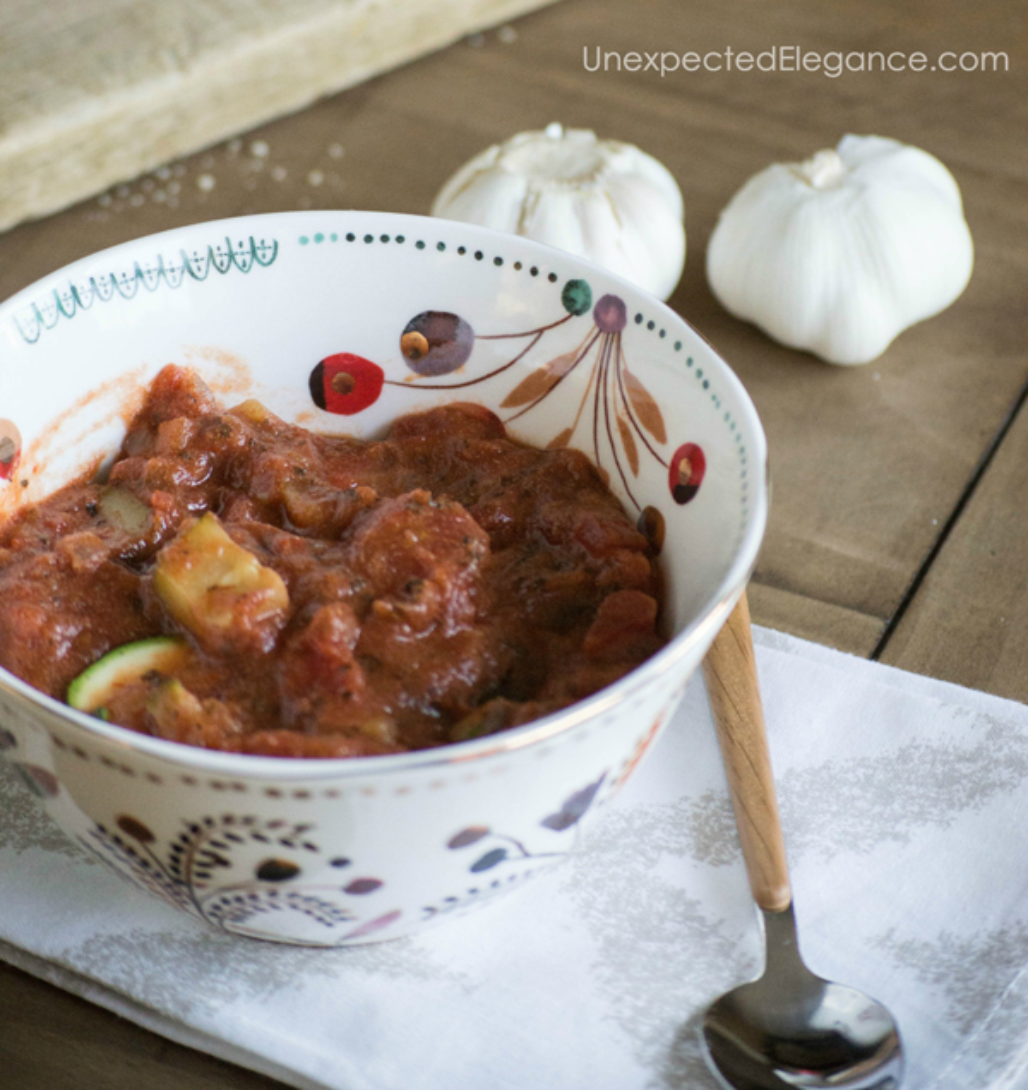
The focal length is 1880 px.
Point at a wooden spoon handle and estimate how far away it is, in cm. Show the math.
Location: (747, 756)
Edge pixels: (744, 592), (771, 910)
Size in pixels = √((771 − 744)² + (910 − 592)²) = 319 px
Actual size ≈ 6.5 cm
Distance from the camera = focal length × actual size ÷ size in pixels = 1880 × 6.5 ÷ 319 = 38.3 cm
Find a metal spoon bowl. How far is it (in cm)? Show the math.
Location: (800, 1027)
Edge pixels: (717, 1001), (902, 1060)
Size in pixels = √((902 − 717)² + (1060 − 1001)²) = 194 px
Actual size ≈ 3.6 cm
Distance from the camera = focal length × actual size ÷ size in pixels = 1880 × 3.6 ÷ 194 = 34.9 cm
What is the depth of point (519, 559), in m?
0.383
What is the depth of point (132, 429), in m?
0.412
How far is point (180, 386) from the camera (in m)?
0.409
